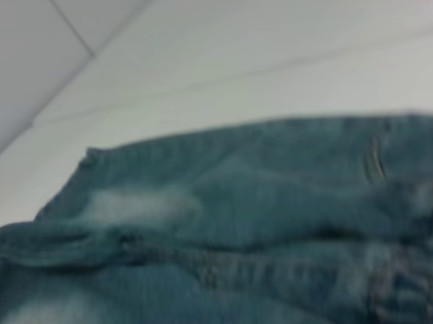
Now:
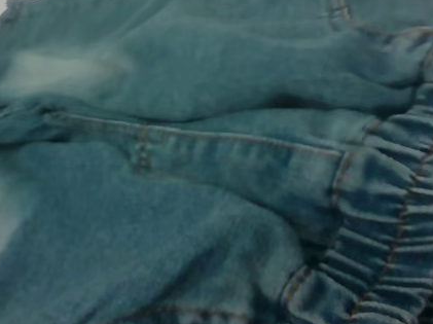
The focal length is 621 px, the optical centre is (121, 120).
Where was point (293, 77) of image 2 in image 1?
[337, 214]
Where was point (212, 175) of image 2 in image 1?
[271, 292]
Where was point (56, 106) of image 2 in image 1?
[133, 236]
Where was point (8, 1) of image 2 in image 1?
[87, 149]
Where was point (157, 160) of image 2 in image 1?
[222, 282]
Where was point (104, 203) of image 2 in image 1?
[177, 315]
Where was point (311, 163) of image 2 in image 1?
[352, 280]
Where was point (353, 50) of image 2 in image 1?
[383, 196]
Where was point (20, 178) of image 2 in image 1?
[100, 296]
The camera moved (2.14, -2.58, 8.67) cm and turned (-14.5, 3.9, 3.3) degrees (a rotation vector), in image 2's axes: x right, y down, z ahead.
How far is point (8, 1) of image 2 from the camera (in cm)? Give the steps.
Same point in image 1: (87, 149)
Lens distortion: small
With the camera's turn undone = (87, 149) rotated by (14.5, -3.9, -3.3) degrees = (40, -7)
Disparity in x = 40 − 8 = 32 px
Pixels from centre = 40 − 121 = -81 px
Depth = (focal length × move right − pixels from centre × move ahead) / disparity = (621 × 2.14 − (-81) × 8.67) / 32 = (1328.94 − (-702.27)) / 32 = 2031.21 / 32 = 63.5 cm
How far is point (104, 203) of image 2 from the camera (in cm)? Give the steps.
Same point in image 1: (177, 315)
Lens distortion: small
With the camera's turn undone = (177, 315) rotated by (14.5, -3.9, -3.3) degrees = (139, 149)
Disparity in y = 149 − 203 = -54 px
Pixels from centre = 149 − 120 = 29 px
Depth = (focal length × move down − pixels from centre × move ahead) / disparity = (621 × (-2.58) − 29 × 8.67) / (-54) = (-1602.18 − 251.43) / (-54) = -1853.61 / (-54) = 34.3 cm
